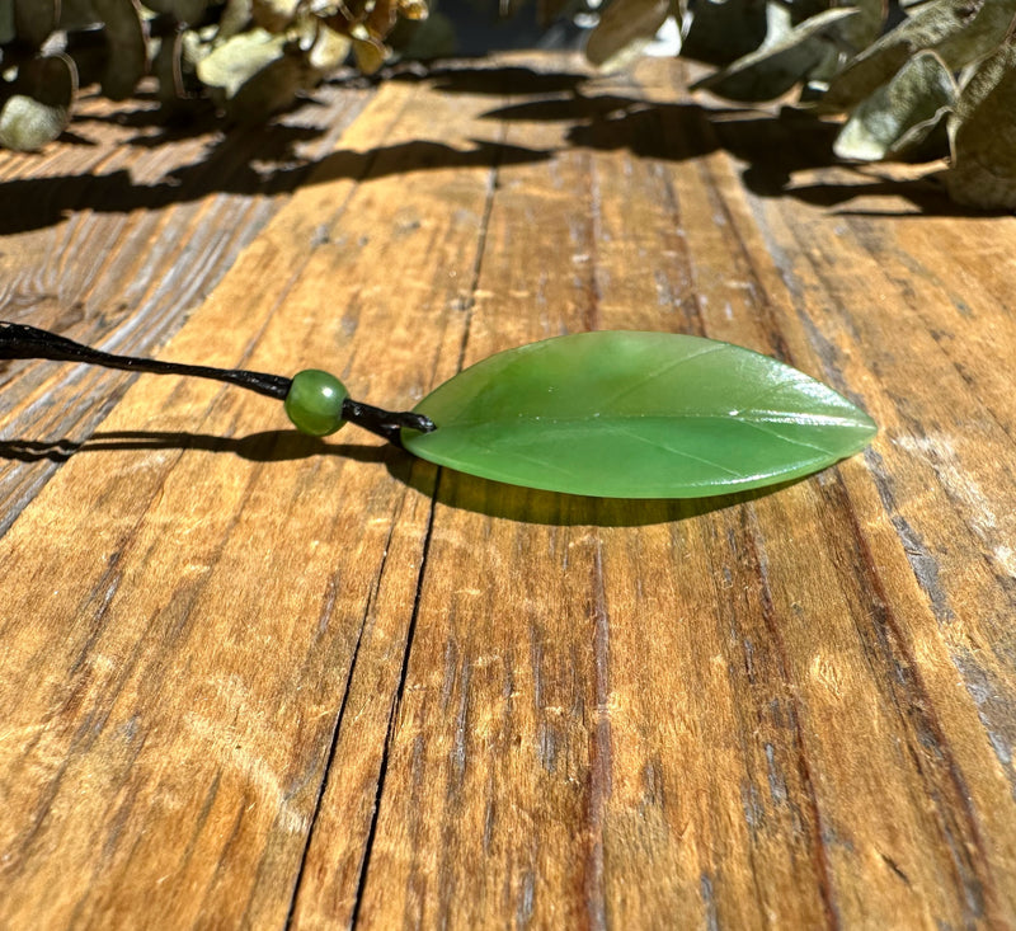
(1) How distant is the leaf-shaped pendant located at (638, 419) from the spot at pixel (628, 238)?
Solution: Roughly 0.055 m.
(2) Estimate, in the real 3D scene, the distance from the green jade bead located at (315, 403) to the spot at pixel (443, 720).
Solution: Roughly 0.036 m.
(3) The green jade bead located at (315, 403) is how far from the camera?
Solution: Roughly 0.137 m.
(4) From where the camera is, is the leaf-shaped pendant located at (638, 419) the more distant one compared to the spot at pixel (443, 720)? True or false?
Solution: True.
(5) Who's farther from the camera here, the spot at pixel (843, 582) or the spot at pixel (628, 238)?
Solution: The spot at pixel (628, 238).
